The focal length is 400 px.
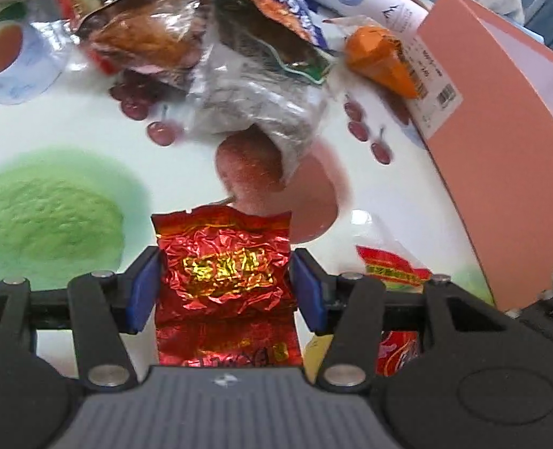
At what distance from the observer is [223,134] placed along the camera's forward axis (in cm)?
25.5

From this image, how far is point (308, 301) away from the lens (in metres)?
0.120

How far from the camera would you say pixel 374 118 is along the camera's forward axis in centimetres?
33.9

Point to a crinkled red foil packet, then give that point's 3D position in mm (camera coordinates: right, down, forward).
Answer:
(225, 277), at (-18, 20, 145)

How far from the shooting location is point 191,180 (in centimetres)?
22.7

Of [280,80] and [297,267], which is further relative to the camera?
[280,80]

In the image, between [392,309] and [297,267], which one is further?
[297,267]

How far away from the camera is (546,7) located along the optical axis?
6.081 ft

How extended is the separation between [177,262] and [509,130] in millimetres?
267

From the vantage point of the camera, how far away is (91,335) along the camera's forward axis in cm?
7.1

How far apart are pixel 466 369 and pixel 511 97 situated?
279 mm

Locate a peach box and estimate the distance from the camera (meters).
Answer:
(523, 160), 0.261 meters

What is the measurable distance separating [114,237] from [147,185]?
3.8 centimetres

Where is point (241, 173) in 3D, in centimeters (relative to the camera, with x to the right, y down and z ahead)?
(-2.2, -3.1, 24.6)

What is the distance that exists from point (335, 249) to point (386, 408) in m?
0.193

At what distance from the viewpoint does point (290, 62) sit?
274mm

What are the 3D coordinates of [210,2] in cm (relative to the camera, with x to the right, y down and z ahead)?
(-4.5, -15.8, 25.2)

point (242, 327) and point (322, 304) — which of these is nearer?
point (322, 304)

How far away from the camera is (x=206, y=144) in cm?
24.6
